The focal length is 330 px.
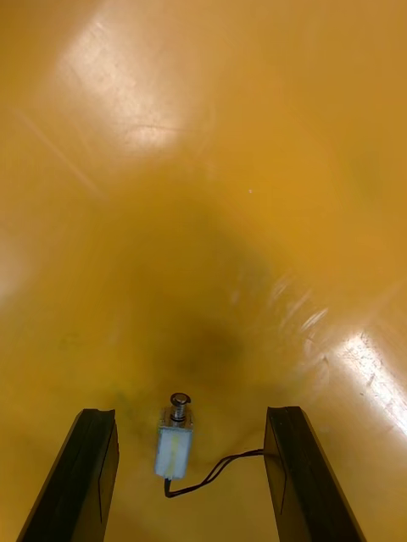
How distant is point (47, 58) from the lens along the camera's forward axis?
0.09 metres

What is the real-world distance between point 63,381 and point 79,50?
4.04 inches

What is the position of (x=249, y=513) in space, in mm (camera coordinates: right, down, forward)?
(22, 101, 132)

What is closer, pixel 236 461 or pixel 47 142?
pixel 47 142

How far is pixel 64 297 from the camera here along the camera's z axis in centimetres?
10.7

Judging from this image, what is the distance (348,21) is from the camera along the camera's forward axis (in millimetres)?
93

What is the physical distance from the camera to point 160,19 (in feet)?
0.29

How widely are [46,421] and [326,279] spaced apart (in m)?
0.11

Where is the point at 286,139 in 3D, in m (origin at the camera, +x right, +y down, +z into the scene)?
(0.027, -0.037, 0.100)

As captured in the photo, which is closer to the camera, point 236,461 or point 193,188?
point 193,188

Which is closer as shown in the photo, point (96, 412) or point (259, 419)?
point (96, 412)

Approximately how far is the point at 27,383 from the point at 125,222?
6.5 centimetres

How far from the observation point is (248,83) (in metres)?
0.10

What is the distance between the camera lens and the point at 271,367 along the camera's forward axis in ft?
0.39

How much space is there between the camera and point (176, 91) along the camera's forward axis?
9.4 centimetres

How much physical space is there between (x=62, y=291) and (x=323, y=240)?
0.09 metres

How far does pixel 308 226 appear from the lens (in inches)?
4.18

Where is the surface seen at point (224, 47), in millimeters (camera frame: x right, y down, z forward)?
(8, -60, 93)

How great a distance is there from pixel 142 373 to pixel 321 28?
0.12 m

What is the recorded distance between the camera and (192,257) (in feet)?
0.35

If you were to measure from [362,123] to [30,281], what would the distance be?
113mm
